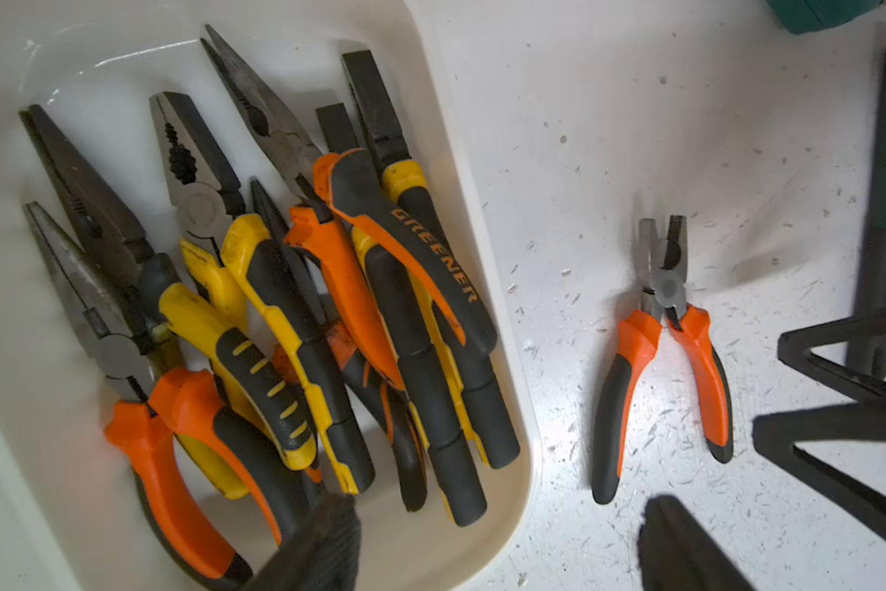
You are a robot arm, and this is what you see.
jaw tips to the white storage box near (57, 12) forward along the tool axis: 12.1cm
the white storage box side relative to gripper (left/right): left
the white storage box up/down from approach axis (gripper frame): up: 8.5cm
